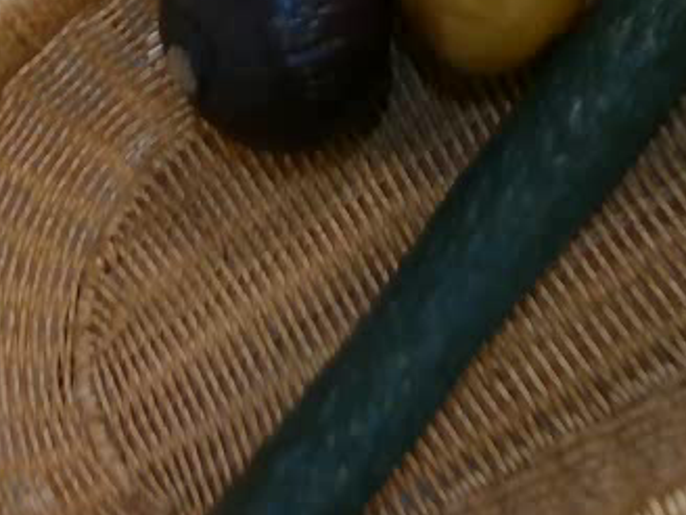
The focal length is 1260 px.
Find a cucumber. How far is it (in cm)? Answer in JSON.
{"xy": [467, 264], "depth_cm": 37.0}
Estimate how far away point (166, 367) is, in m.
0.457
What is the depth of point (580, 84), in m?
0.378
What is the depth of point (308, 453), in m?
0.364
